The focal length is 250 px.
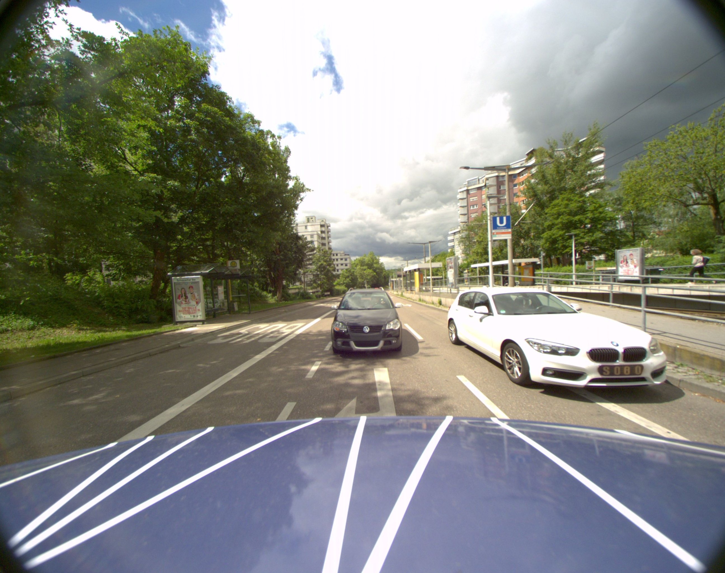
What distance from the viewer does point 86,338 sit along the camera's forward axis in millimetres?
10059

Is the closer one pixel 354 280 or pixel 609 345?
pixel 609 345

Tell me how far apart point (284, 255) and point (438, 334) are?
26136 millimetres

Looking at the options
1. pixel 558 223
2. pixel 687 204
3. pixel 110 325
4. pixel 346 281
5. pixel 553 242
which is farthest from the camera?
pixel 346 281

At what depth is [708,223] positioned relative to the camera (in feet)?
85.7

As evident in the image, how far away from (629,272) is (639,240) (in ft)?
111

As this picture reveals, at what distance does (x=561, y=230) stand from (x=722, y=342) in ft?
144

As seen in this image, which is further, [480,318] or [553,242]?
[553,242]

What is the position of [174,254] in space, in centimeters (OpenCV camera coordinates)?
(-1259, -230, 1690)

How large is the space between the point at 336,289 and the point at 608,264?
137ft

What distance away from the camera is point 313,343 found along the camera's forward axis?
7787 millimetres

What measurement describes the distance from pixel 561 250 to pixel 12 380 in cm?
5187

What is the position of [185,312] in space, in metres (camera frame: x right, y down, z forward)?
(-8.02, 1.05, 11.43)

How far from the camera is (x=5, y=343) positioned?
8.48 meters

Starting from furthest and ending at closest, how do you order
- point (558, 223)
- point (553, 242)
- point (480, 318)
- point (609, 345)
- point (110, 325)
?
point (553, 242) > point (558, 223) > point (110, 325) > point (480, 318) > point (609, 345)

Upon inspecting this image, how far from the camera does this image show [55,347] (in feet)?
25.0

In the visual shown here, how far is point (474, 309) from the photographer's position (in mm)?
5435

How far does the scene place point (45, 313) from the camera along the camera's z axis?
1070 cm

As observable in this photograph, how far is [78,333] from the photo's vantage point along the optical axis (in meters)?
10.5

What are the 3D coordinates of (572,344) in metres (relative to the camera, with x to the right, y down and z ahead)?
(2.74, 0.72, 3.34)

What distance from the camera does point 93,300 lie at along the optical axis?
1330cm

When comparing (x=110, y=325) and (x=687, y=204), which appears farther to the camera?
(x=687, y=204)

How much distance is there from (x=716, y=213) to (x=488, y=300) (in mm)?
33790
